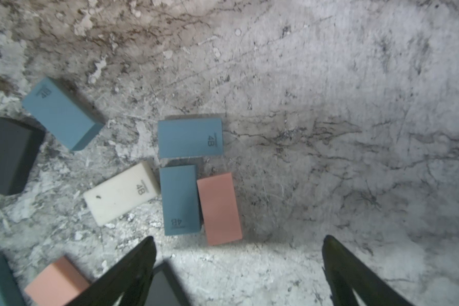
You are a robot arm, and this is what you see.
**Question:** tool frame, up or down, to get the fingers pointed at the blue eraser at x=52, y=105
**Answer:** Up.

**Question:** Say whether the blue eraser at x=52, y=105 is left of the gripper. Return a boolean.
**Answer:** True

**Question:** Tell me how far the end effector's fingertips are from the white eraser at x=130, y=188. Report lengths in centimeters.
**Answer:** Approx. 8.4 centimeters.

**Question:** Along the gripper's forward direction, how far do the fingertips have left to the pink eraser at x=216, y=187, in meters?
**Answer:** Approx. 0.036 meters.

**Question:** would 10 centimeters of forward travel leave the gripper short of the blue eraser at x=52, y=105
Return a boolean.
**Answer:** False

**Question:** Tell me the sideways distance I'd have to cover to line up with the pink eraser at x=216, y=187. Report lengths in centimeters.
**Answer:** Left by 1.8 centimeters.

